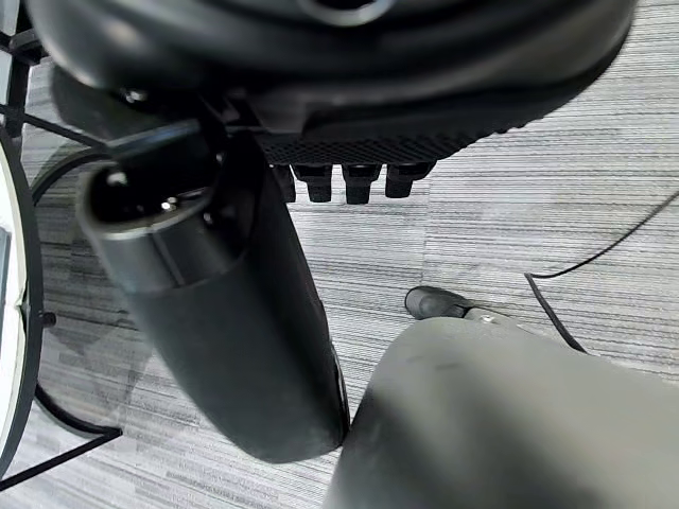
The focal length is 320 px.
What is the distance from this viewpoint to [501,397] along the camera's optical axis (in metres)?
0.073

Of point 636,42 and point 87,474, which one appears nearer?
point 636,42

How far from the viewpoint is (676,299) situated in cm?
49.6

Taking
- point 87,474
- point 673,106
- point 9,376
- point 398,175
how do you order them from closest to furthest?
point 398,175
point 9,376
point 673,106
point 87,474

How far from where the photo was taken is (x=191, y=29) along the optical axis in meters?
0.036

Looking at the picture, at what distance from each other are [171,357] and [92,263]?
1.040 metres

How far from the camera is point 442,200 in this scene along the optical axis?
60.1 centimetres

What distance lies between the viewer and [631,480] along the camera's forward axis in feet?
0.259

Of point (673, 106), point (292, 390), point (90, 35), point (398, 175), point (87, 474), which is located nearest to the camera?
point (90, 35)

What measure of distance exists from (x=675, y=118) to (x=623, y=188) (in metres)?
0.132

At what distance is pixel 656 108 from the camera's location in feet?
1.664

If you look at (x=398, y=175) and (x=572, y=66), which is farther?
(x=398, y=175)

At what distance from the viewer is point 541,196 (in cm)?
55.4

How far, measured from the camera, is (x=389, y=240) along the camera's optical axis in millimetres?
628

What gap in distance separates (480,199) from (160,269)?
621mm

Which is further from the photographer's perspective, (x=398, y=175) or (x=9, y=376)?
(x=9, y=376)

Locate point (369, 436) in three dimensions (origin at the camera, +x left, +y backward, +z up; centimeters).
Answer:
(-0.8, -8.6, -4.6)

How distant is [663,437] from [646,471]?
2.5 cm

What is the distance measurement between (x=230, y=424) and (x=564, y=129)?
0.682 metres

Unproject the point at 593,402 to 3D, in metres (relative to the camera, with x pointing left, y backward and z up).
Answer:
(-0.061, -0.076, -0.033)

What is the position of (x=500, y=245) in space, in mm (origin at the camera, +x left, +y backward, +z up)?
(-287, -570, 32)

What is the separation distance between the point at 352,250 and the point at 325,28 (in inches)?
24.16

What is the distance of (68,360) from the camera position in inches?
34.96
